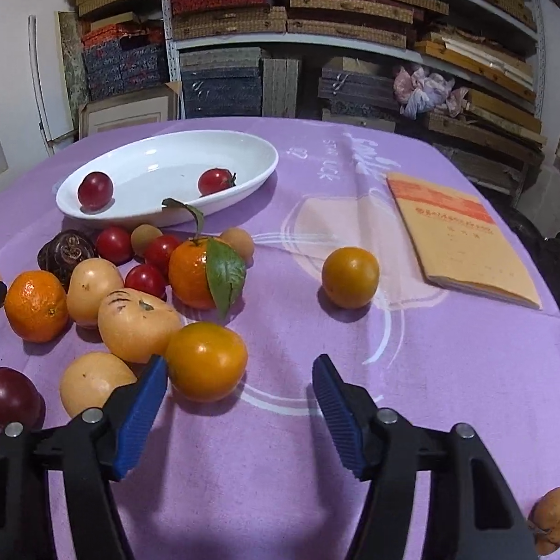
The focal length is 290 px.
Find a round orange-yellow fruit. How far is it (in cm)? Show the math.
Position in the image: (206, 357)
Endpoints: (166, 348), (242, 376)
Size in pixels = √((242 − 166)² + (376 − 348)²) = 81 px
True size ≈ 3.6 cm
Depth = focal length × true size / size in pixels = 290 × 3.6 / 81 = 12.9 cm
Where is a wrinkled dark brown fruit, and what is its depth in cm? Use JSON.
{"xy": [59, 257], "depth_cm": 18.3}
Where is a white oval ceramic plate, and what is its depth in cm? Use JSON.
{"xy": [159, 167], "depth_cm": 35.2}
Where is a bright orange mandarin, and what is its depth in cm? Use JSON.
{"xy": [36, 311], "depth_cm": 14.2}
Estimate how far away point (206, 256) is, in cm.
15.4
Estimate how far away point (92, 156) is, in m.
0.480
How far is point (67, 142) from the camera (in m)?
1.270
